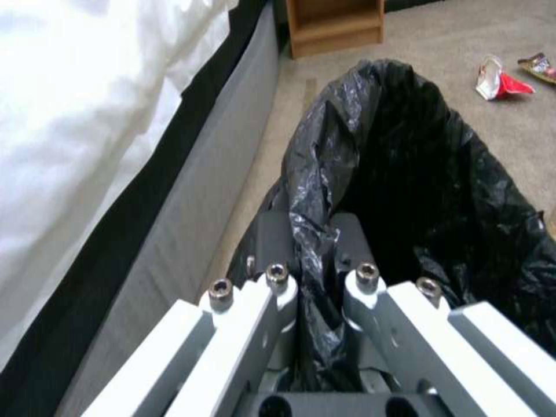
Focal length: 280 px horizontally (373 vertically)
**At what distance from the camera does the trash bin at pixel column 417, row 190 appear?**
20.7 centimetres

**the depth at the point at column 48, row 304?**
28.2 centimetres

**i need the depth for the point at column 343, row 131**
13.9 centimetres

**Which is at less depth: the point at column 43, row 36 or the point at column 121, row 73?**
the point at column 43, row 36

